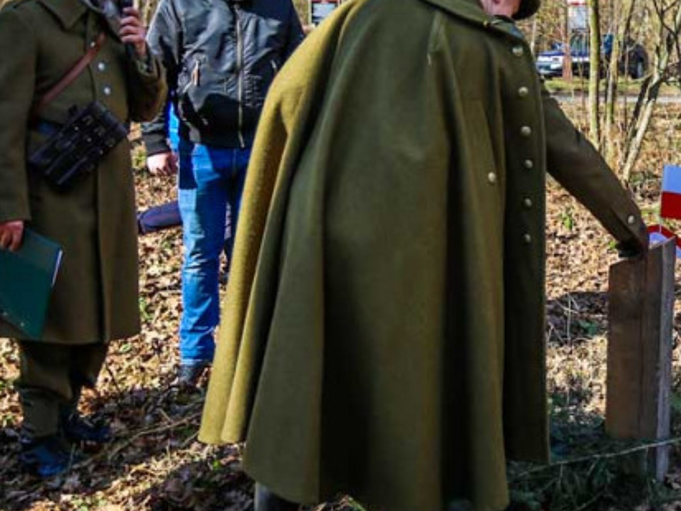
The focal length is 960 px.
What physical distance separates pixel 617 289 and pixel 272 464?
4.79ft

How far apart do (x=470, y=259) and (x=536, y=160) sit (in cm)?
42

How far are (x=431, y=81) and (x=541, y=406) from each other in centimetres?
111

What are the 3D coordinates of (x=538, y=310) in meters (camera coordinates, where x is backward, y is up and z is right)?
(-3.08, -0.18, 0.65)

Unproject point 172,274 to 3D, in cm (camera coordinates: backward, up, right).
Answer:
(-724, -12, -122)

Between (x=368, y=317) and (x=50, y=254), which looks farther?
(x=50, y=254)

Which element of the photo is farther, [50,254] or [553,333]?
[553,333]

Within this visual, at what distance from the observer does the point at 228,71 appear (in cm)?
495

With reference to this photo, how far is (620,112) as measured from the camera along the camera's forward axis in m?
10.5

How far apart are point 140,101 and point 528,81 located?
2298mm

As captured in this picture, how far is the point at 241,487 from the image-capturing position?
13.9 ft

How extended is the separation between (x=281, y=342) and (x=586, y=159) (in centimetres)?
118

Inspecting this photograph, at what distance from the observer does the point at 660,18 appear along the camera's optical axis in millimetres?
7921

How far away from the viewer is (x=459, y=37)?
286 cm

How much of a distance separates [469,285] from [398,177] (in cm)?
40

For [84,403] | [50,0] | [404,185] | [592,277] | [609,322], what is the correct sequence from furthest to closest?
1. [592,277]
2. [84,403]
3. [50,0]
4. [609,322]
5. [404,185]

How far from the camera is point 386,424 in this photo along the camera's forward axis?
2.90 meters

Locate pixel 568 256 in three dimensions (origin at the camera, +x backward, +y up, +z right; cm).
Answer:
(-762, 0, 185)

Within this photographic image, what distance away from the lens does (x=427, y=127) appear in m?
2.81

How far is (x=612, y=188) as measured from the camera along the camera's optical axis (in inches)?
126

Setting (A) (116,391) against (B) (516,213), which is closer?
(B) (516,213)

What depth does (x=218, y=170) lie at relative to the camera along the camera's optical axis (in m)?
5.05

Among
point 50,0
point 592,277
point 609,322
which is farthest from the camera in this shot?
point 592,277
